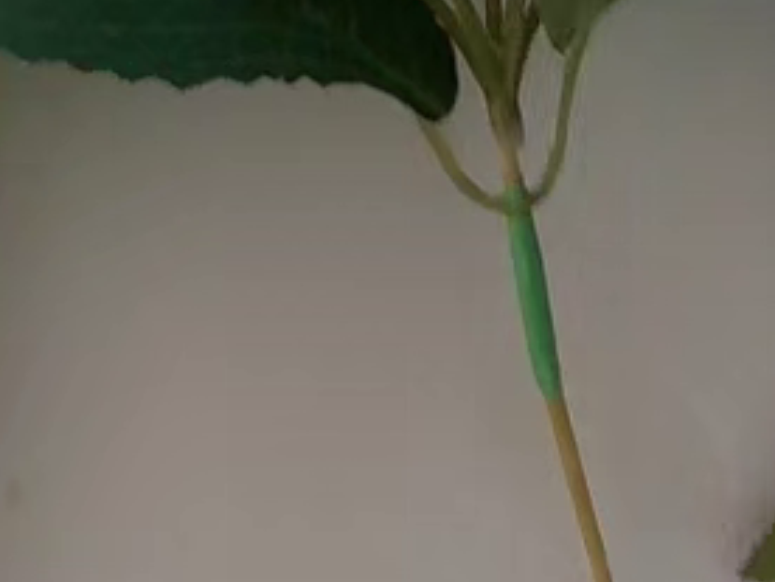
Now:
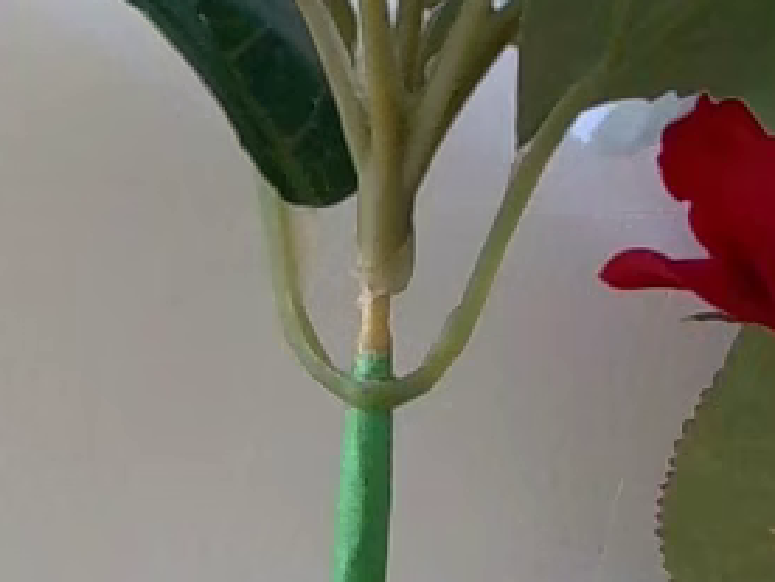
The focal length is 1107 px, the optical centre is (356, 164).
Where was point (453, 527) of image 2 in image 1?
[736, 284]
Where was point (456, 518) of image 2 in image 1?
[738, 276]
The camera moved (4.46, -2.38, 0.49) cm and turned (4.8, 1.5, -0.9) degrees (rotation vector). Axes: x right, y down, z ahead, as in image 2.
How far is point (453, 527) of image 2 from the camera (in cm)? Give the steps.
Match in image 1: (736, 284)
Lens distortion: small
Corrected for the turn = (736, 284) rotated by (-4.8, -1.5, 0.9) degrees = (706, 383)
Disparity in x = 706 - 453 = 253 px
Pixels from centre = 706 - 356 = 350 px
Depth = (focal length * move right - pixels from centre * move ahead) / disparity = (1107 * 4.46 - 350 * 0.49) / 253 = (4937.22 - 171.5) / 253 = 4765.72 / 253 = 18.8 cm
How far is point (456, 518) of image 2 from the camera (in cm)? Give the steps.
Match in image 1: (738, 276)
Lens distortion: small
Corrected for the turn = (738, 276) rotated by (-4.8, -1.5, 0.9) degrees = (708, 375)
Disparity in x = 708 - 456 = 252 px
Pixels from centre = 708 - 356 = 352 px
Depth = (focal length * move right - pixels from centre * move ahead) / disparity = (1107 * 4.46 - 352 * 0.49) / 252 = (4937.22 - 172.48) / 252 = 4764.74 / 252 = 18.9 cm
